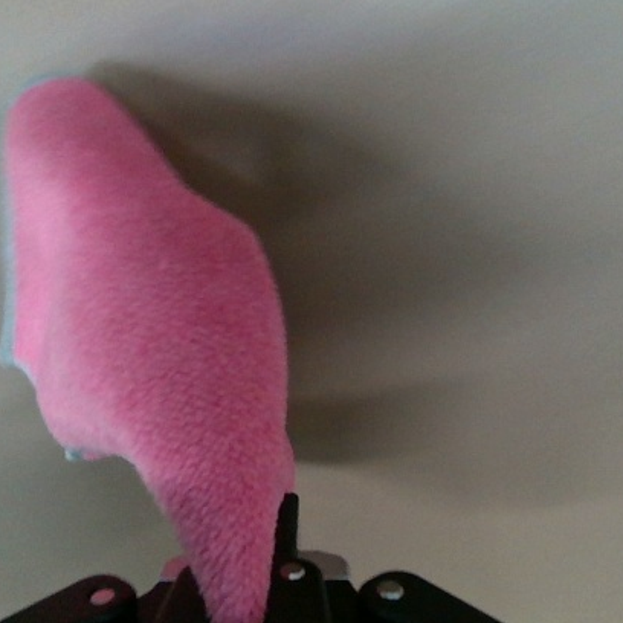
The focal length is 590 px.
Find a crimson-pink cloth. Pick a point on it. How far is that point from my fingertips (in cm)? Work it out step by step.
Where the fingertips would meet: at (265, 522), depth: about 16.4 cm
Crimson-pink cloth: at (145, 321), depth: about 11.0 cm
Ahead = object depth - fingertip depth = 11.0 - 16.4 = -5.4 cm
Right of the fingertips: about -1.9 cm
Down from the fingertips: about -5.7 cm
Total distance = sqrt(ahead^2 + right^2 + down^2) = sqrt((-5.4)^2 + (-1.9)^2 + (-5.7)^2) = 8.1 cm
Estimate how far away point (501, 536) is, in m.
0.205
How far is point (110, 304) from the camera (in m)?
0.113
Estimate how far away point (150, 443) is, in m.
0.105
